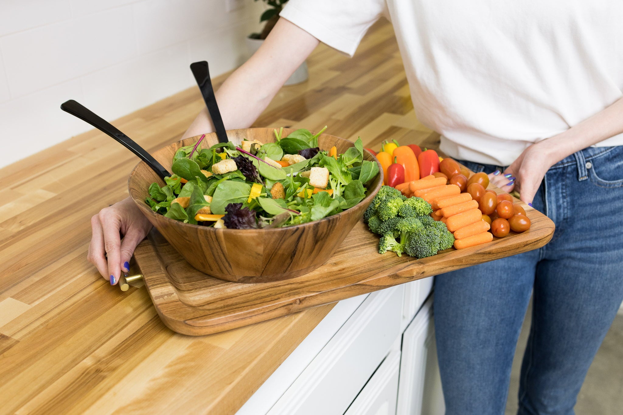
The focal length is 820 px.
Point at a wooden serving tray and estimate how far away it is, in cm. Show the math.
Location: (305, 290)
Endpoints: (152, 300), (548, 241)
Size in pixels = sqrt((548 - 152)**2 + (300 - 241)**2) = 400 px
Real size ~ 49.3 cm
Distance = focal length * real size / size in pixels = 820 * 49.3 / 400 = 101.1 cm
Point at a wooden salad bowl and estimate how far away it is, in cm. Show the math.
Location: (251, 242)
Endpoints: (139, 208), (346, 234)
Size in pixels = sqrt((346 - 139)**2 + (234 - 208)**2) = 209 px
Real size ~ 24.7 cm
Distance = focal length * real size / size in pixels = 820 * 24.7 / 209 = 96.9 cm
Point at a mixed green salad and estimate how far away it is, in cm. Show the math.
Location: (262, 182)
Endpoints: (149, 191), (377, 173)
Size in pixels = sqrt((377 - 149)**2 + (191 - 173)**2) = 229 px
Real size ~ 28.7 cm
Distance = focal length * real size / size in pixels = 820 * 28.7 / 229 = 102.8 cm
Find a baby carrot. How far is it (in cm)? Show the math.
Location: (440, 192)
Endpoints: (416, 195), (459, 188)
Size in pixels = sqrt((459 - 416)**2 + (195 - 188)**2) = 44 px
Real size ~ 6.1 cm
Distance = focal length * real size / size in pixels = 820 * 6.1 / 44 = 113.7 cm
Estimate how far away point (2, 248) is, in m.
1.176
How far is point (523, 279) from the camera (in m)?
1.342
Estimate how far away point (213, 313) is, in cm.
95.5
